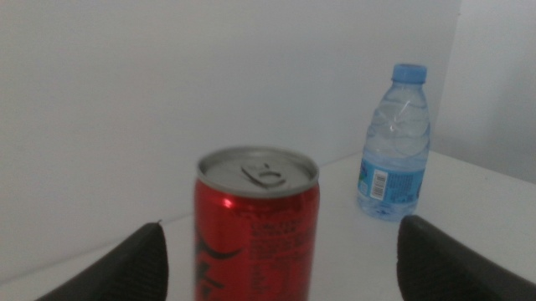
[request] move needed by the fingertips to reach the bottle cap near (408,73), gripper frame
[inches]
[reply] right by 5.2 inches, up by 0.2 inches, forward by 10.5 inches
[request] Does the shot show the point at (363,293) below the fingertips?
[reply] yes
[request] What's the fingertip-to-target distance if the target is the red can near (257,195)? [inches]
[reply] roughly 3.1 inches
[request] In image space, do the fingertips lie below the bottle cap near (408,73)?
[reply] yes
